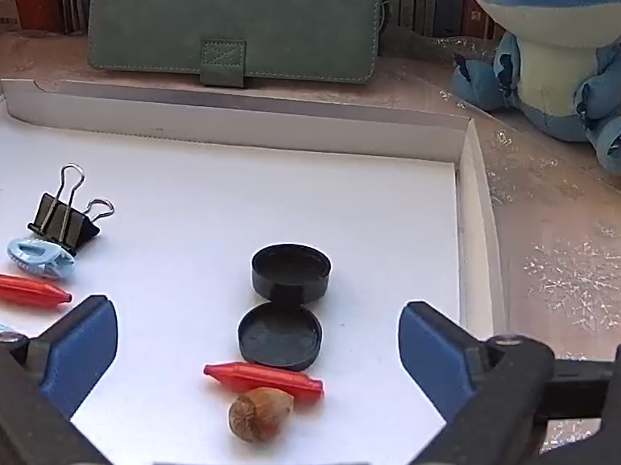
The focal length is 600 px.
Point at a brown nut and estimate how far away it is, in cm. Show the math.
Pixel: (259, 413)
Endpoints: (233, 399), (283, 427)
Size in pixels = √((283 - 233)² + (427 - 399)²) = 57 px
Actual size ≈ 2.0 cm
Distance = focal length × actual size / size in pixels = 600 × 2.0 / 57 = 21.1 cm
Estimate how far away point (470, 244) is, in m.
0.273
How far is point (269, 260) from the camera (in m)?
0.262
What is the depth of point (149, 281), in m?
0.271
